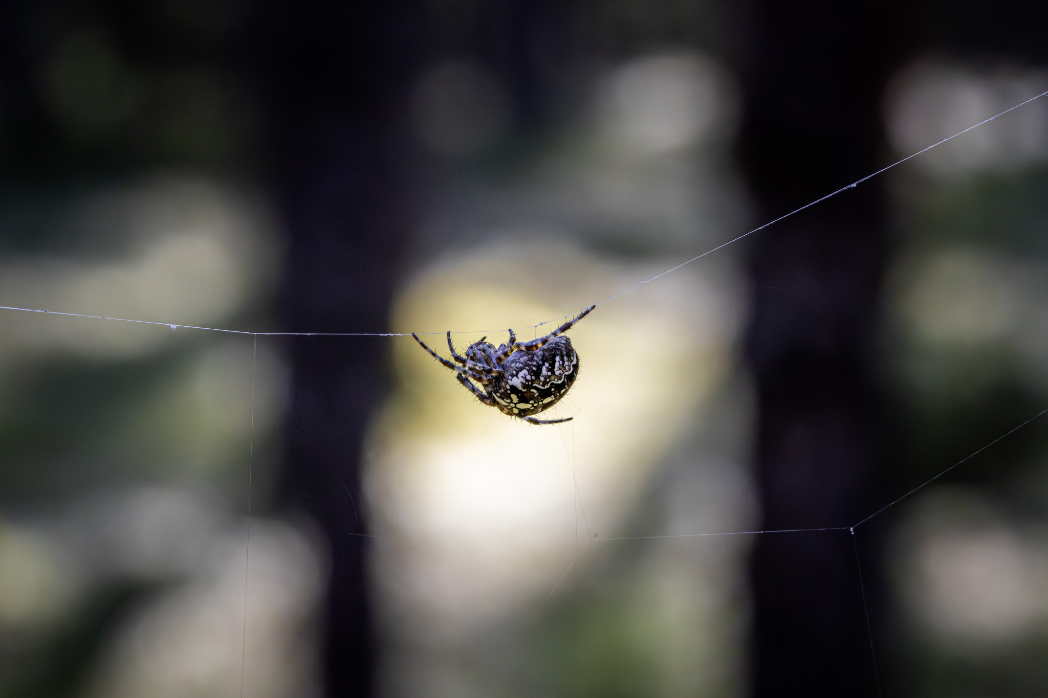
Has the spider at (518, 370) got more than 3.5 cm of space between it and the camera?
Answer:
Yes.
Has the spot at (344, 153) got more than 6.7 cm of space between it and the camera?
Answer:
Yes.
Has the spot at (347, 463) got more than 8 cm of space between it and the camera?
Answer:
Yes.
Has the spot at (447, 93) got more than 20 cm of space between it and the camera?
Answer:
No.
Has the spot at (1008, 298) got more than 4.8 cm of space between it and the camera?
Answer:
Yes.
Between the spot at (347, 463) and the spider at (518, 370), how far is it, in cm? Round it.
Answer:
Approx. 4 cm.
